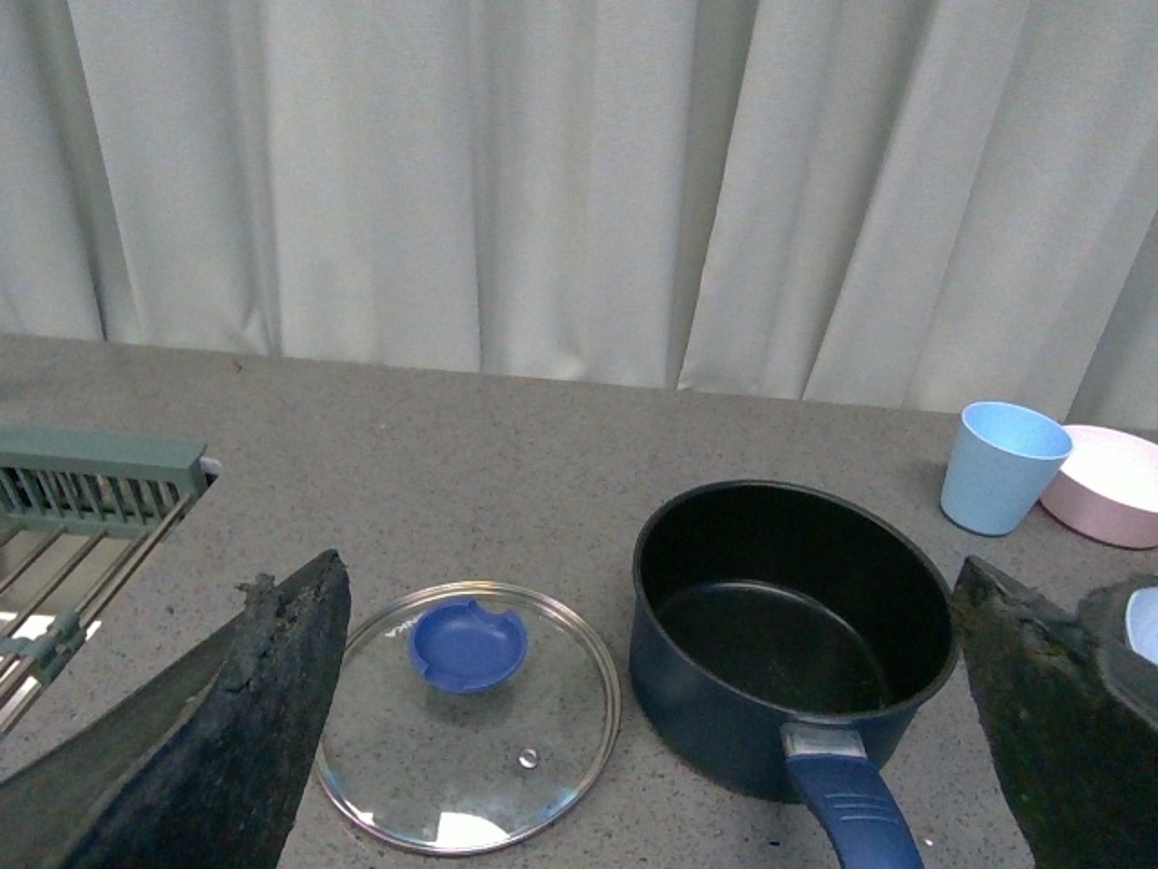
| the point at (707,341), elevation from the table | 5.9 cm |
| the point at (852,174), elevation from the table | 21.5 cm |
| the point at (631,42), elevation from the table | 30.2 cm |
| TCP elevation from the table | 27.6 cm |
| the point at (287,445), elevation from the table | 0.0 cm |
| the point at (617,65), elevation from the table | 28.6 cm |
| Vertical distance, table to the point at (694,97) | 26.5 cm |
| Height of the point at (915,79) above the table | 29.2 cm |
